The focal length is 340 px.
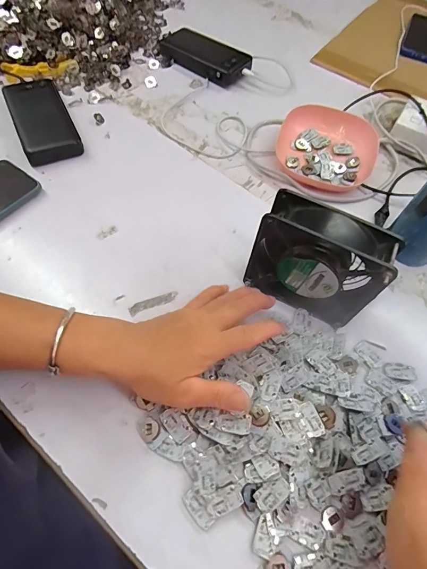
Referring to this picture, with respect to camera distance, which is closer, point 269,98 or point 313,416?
point 313,416

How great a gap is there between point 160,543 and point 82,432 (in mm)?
110

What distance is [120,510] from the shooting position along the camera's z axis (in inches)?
10.85

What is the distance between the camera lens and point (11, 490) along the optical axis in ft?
0.739

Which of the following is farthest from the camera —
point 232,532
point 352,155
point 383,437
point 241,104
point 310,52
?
point 310,52

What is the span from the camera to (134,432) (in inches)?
11.96

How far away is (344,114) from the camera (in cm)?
51.5

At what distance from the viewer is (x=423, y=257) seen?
0.404m

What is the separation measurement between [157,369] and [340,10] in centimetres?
90.5

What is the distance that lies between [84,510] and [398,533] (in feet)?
0.770

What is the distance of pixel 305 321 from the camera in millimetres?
368

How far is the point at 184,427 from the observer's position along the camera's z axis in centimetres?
29.9

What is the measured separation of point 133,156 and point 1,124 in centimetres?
19.8

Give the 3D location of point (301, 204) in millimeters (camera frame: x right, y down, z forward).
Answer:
(80, -73, 308)

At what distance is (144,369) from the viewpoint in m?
0.271

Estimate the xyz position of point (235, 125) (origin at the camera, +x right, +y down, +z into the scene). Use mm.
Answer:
(34, -250, 532)

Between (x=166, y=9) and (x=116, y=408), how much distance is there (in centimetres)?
78.2

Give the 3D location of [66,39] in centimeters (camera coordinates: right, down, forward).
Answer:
(-24.4, -40.7, 56.2)

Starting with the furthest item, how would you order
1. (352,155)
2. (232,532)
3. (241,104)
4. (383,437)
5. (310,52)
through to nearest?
(310,52) > (241,104) > (352,155) > (383,437) > (232,532)

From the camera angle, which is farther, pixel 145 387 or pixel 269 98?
pixel 269 98

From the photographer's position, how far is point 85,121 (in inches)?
19.86

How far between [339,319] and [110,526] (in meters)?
0.282

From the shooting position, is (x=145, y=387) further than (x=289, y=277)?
No
